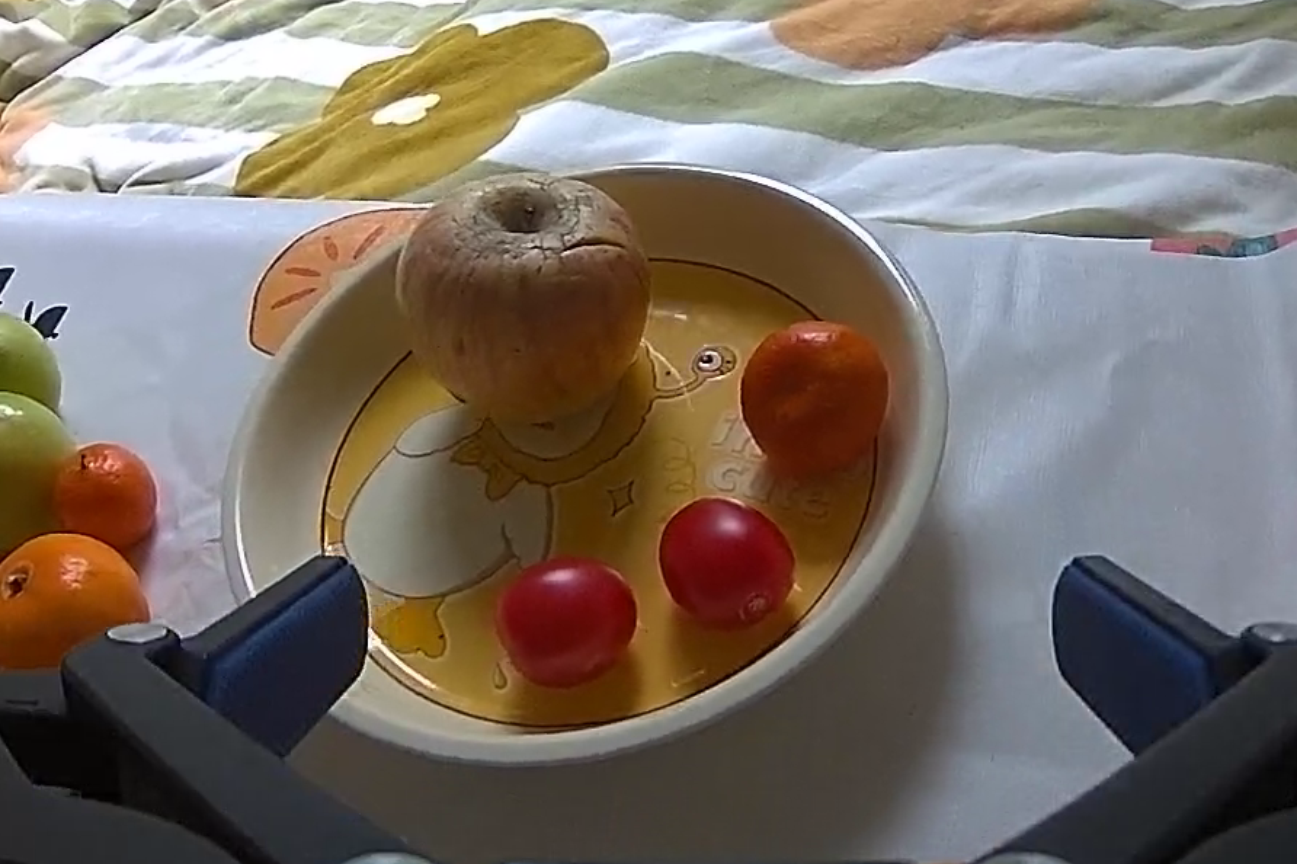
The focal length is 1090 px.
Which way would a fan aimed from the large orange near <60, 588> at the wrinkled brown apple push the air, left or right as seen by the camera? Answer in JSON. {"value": "right"}
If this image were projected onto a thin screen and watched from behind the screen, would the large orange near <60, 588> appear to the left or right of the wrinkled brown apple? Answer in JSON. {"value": "right"}
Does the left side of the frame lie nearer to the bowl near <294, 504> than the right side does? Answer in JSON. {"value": "yes"}
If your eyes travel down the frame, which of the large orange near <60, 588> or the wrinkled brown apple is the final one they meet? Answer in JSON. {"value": "the large orange"}
